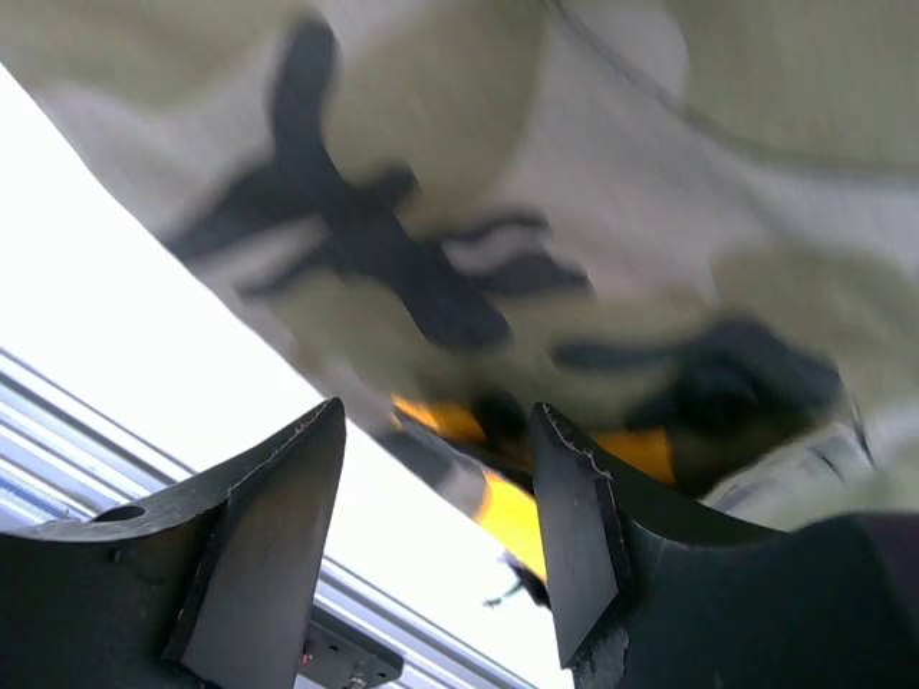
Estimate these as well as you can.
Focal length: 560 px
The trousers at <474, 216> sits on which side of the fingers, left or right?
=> right
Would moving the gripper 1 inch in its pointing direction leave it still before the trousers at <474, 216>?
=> yes
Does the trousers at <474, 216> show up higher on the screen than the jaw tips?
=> yes
